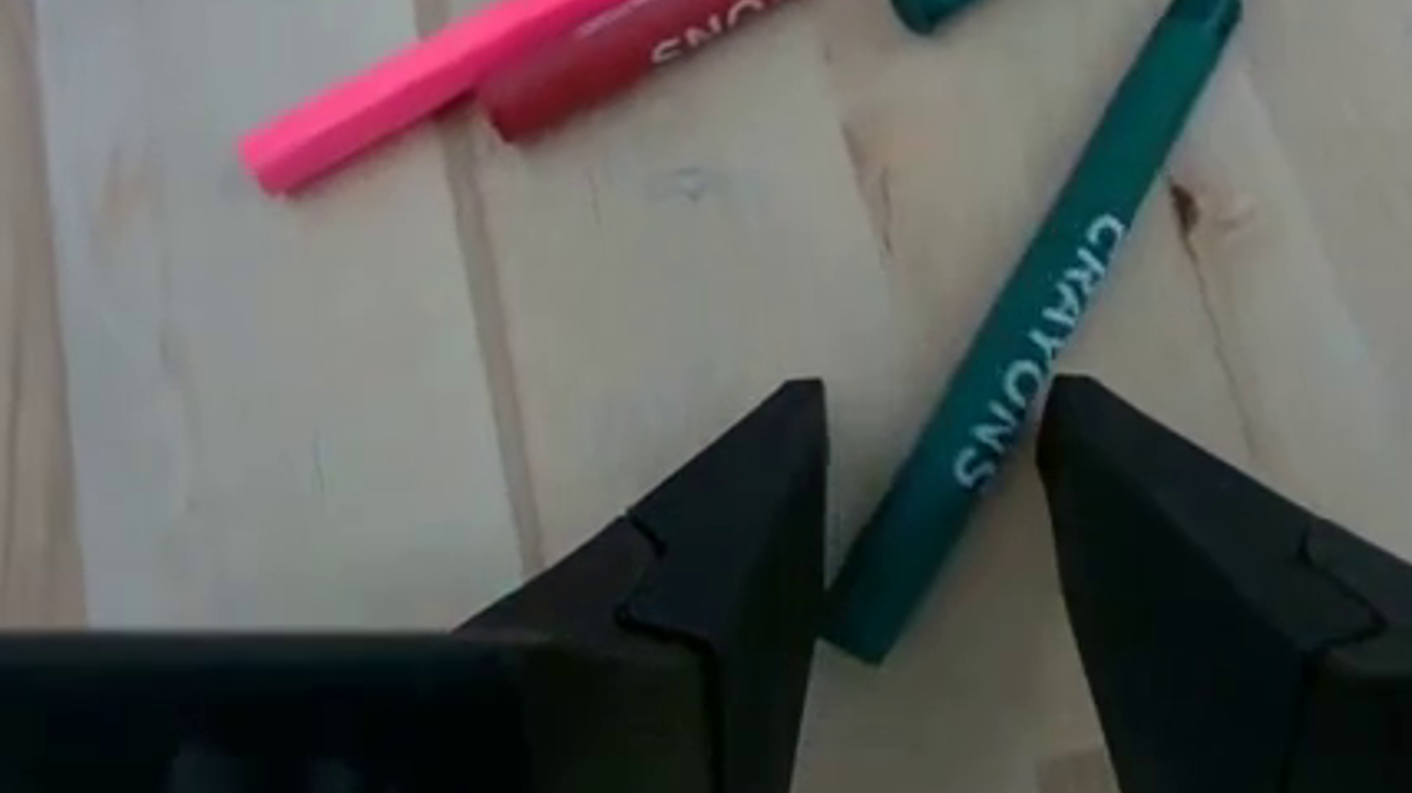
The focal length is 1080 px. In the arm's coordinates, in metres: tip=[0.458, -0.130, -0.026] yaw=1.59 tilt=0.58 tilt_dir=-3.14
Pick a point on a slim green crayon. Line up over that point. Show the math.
Slim green crayon: pixel (1039, 345)
Going straight down, the gripper lands at: (945, 438)
Offset right in the image: about 0.004 m
Offset up in the image: about 0.006 m
Image right, in the arm's axes = (cos(yaw), sin(yaw)) = (cos(1.59), sin(1.59)) = (-0.019, 1.000)
Image up, in the arm's axes = (-sin(yaw), cos(yaw)) = (-1.000, -0.019)
Move = offset right * image right + offset up * image up = 0.004 * (-0.019, 1.000) + 0.006 * (-1.000, -0.019) = (-0.006, 0.004) m
Target = tip + move = (0.458, -0.130) + (-0.006, 0.004) = (0.452, -0.126) m
Length of the move = sqrt((-0.006)^2 + 0.004^2) = 0.007 m
Lined up before moving (within 0.02 m)? 0.007 < 0.02, so yes
